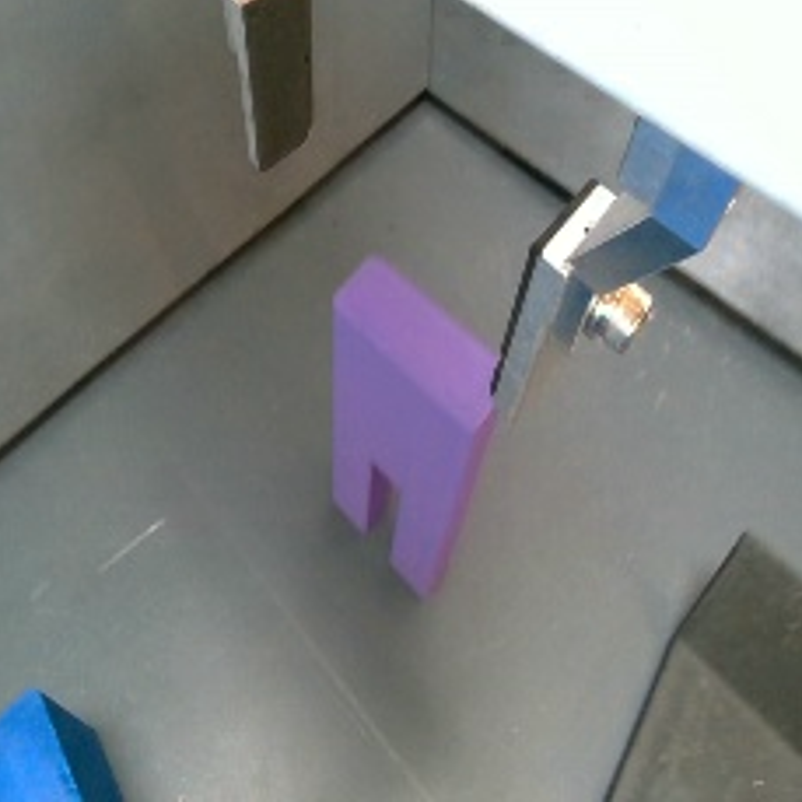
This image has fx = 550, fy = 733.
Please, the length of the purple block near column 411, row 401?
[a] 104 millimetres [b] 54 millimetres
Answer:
[a] 104 millimetres
